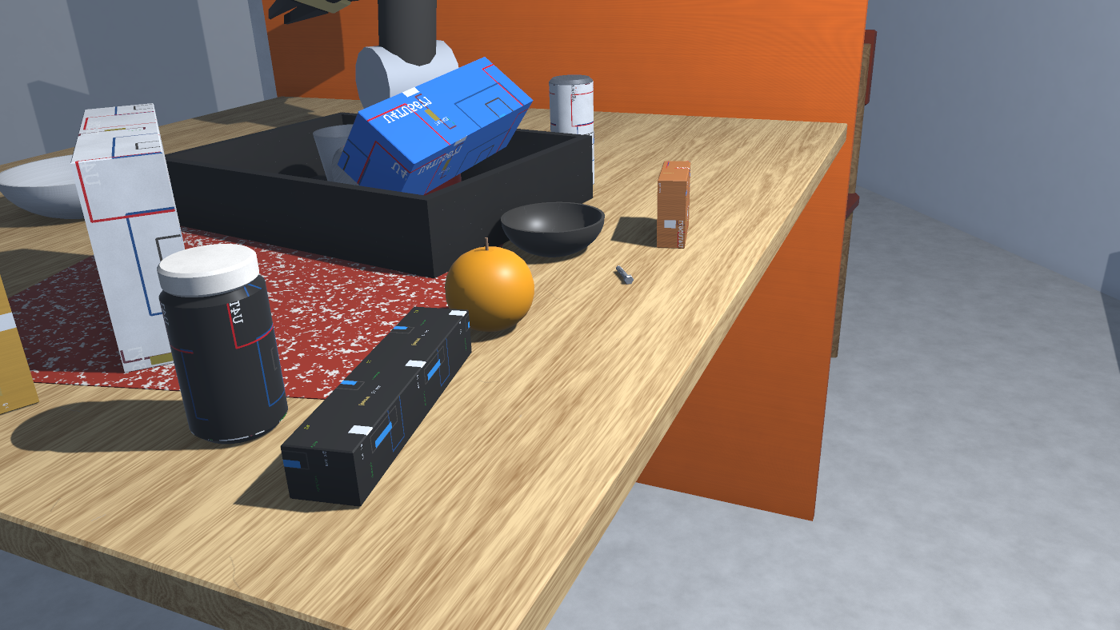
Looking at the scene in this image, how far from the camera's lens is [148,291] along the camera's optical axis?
2.053 ft

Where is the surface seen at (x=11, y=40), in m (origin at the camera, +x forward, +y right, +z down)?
(3.450, -2.196, -1.100)

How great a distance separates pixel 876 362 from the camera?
2312 mm

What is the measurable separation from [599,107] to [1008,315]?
5.454 ft

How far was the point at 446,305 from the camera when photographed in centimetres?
73.9

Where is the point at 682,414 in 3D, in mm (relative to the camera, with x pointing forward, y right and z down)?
(1727, 245, 200)

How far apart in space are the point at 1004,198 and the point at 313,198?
2876 mm

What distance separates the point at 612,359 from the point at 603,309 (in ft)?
0.312

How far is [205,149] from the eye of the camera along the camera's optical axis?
3.316ft

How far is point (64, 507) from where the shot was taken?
48.7 cm

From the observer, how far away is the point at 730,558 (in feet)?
5.264

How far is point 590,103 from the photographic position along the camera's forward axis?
3.387 feet

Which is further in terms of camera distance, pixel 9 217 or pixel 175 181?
pixel 9 217

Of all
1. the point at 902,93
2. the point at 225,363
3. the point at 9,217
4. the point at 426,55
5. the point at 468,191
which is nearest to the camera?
the point at 225,363

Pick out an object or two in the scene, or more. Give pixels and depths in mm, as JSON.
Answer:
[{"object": "box", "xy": [673, 205], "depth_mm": 841}]

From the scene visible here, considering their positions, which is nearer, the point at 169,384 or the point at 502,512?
the point at 502,512

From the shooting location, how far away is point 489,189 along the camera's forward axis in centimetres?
84.8

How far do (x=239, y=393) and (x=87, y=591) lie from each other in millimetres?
1326
